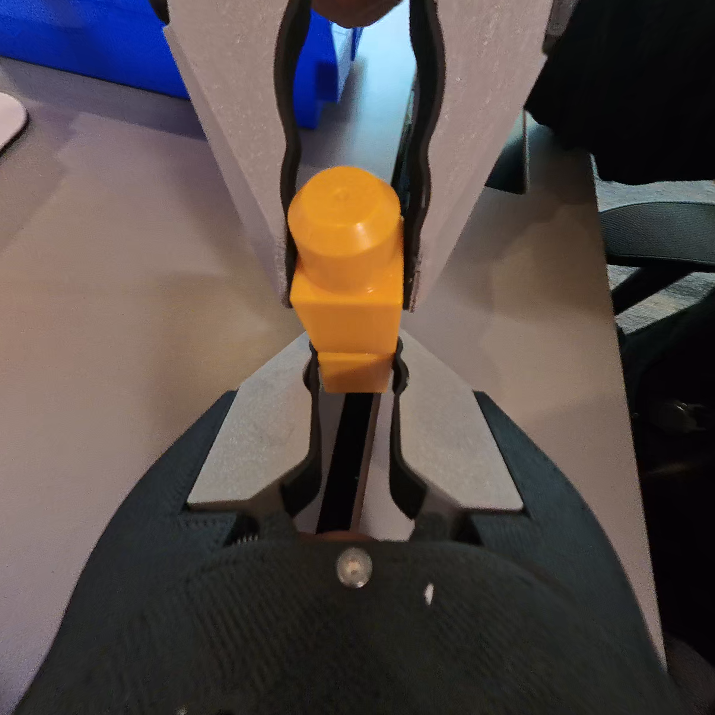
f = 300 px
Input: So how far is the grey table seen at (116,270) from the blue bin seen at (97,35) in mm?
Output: ~181 mm
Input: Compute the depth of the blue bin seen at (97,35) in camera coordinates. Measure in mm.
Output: ~213 mm
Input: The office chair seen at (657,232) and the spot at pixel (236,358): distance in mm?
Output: ~465 mm
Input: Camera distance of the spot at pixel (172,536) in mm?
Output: ~57 mm
